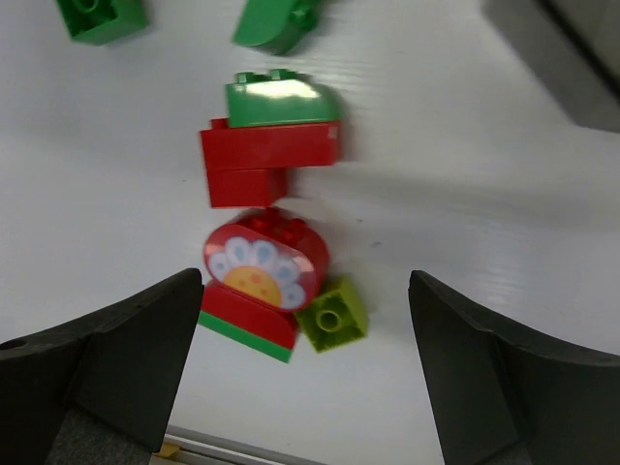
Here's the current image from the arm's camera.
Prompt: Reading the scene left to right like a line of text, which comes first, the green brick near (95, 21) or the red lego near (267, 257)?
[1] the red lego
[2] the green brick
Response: [2]

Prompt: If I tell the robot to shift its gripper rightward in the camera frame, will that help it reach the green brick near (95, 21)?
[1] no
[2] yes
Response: [1]

